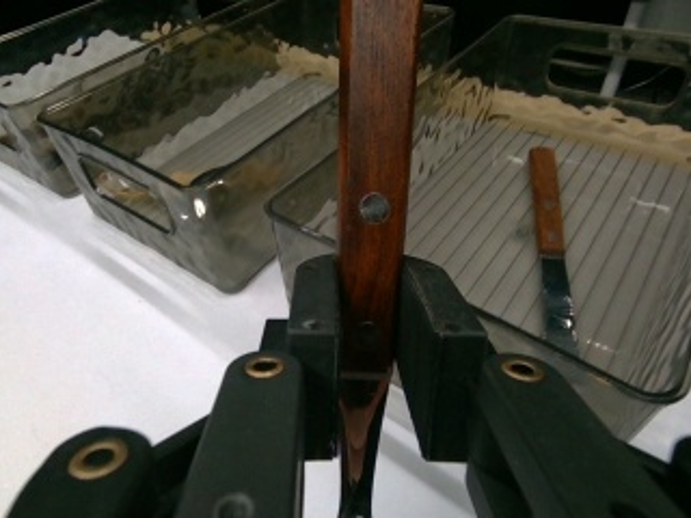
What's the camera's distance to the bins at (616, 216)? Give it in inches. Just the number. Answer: 11.4
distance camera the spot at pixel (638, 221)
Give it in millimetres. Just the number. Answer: 285
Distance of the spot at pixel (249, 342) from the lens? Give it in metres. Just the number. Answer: 0.241
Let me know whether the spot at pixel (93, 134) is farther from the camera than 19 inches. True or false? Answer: False.
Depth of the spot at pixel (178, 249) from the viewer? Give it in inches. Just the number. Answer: 10.4
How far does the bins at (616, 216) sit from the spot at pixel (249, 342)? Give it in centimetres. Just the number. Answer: 22.7
